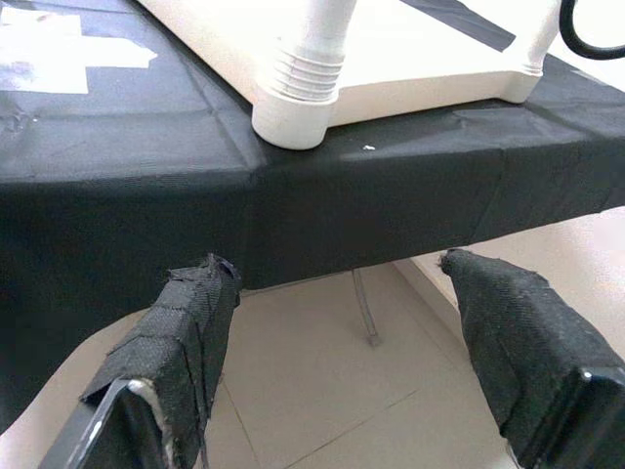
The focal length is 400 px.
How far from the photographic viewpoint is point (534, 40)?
0.41 meters

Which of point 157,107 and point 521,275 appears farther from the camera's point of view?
point 157,107

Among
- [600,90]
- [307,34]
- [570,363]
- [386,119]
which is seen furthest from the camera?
[600,90]

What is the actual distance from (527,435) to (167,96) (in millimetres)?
289

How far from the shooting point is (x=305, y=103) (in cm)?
23.4

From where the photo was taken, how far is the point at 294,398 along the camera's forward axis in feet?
2.73

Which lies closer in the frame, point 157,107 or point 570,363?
point 570,363

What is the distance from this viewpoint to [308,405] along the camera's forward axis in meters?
0.83

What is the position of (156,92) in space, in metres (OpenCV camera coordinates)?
(-0.112, -0.102, 0.282)

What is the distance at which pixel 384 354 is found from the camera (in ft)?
3.03

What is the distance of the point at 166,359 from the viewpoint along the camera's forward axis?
63 millimetres

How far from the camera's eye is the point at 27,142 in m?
0.21

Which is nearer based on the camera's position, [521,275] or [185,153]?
[521,275]

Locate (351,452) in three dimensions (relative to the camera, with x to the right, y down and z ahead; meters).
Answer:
(0.076, 0.441, 0.798)

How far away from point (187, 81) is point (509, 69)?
32.3 cm

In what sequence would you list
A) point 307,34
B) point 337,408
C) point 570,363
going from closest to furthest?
point 570,363 < point 307,34 < point 337,408

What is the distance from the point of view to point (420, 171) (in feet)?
0.98

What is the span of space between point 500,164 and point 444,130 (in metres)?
0.06

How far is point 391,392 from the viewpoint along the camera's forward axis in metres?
0.88

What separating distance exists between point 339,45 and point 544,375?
0.673ft

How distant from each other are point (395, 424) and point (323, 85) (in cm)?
80.2

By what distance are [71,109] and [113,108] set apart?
2.4 cm

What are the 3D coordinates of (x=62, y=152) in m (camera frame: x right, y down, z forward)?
(-0.136, -0.044, 0.213)
